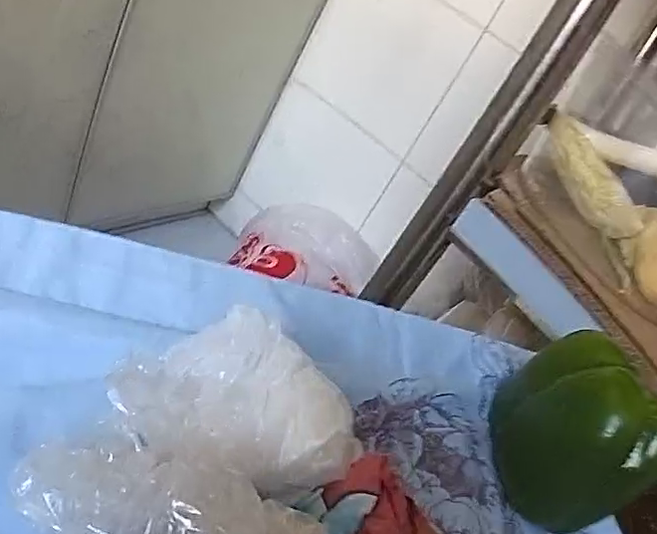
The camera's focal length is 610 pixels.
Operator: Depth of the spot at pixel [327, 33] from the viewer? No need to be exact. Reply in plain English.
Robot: The spot at pixel [327, 33] sits about 969 millimeters away.
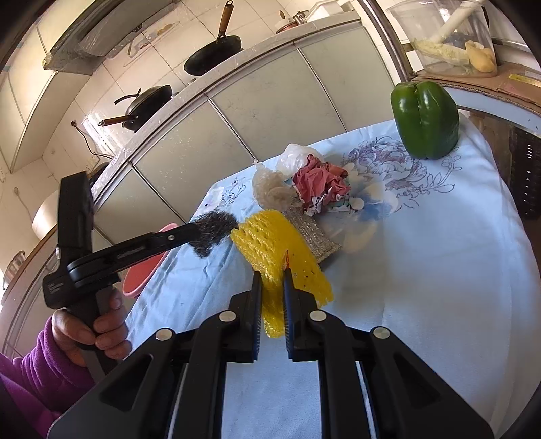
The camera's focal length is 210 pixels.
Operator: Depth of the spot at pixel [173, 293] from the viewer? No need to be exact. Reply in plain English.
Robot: The spot at pixel [173, 293] sits about 275 millimeters away.
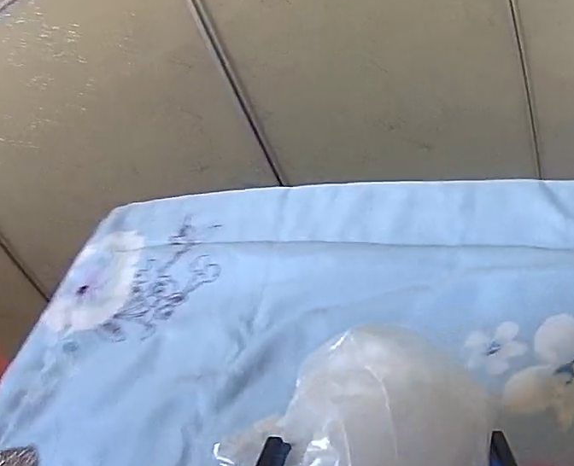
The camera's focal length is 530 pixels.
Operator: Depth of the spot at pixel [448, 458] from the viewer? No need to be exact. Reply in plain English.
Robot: The spot at pixel [448, 458] sits about 98 millimeters away.
